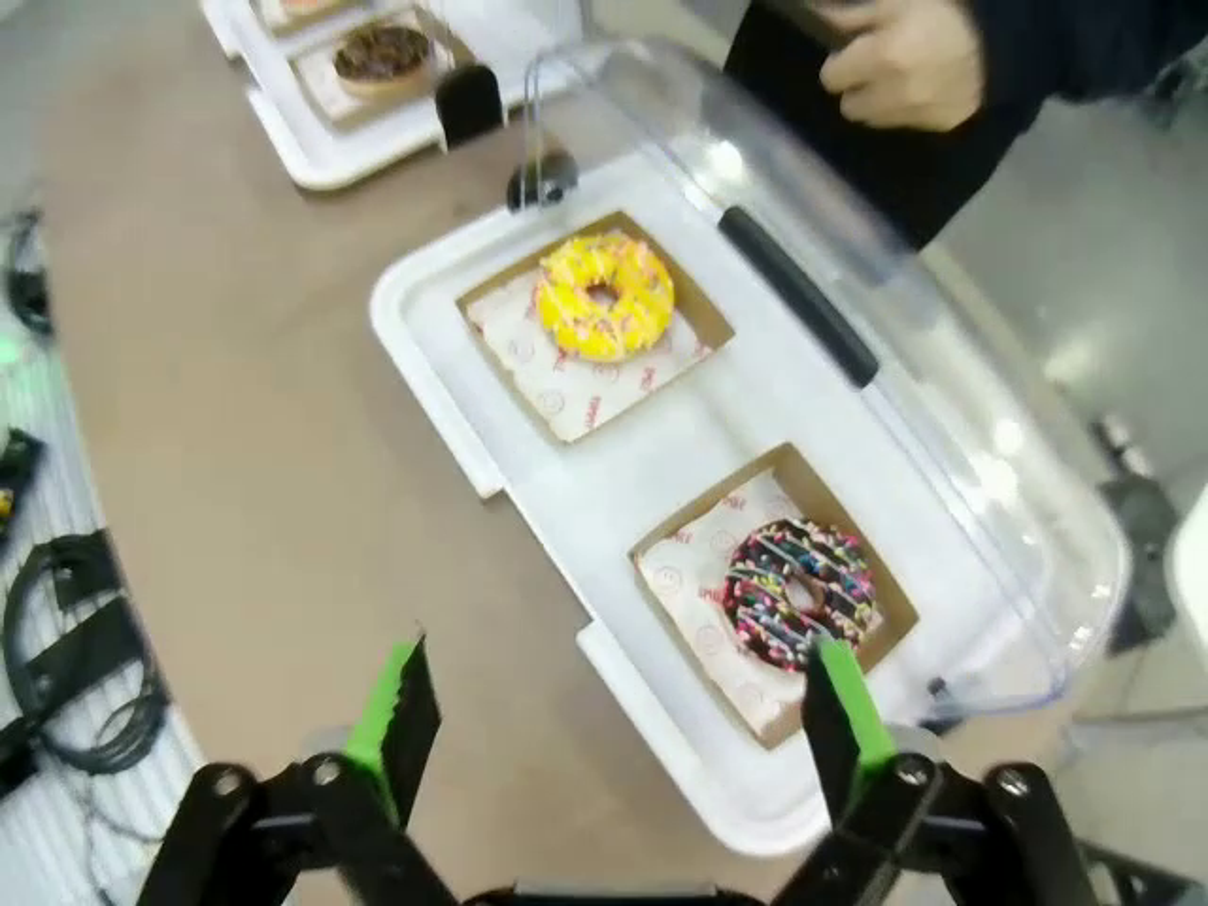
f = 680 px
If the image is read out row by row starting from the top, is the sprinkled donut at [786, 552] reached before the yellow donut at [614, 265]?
No.
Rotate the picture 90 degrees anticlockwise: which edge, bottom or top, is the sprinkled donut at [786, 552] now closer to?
Top.
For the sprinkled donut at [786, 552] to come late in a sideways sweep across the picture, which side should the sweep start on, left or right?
Left.
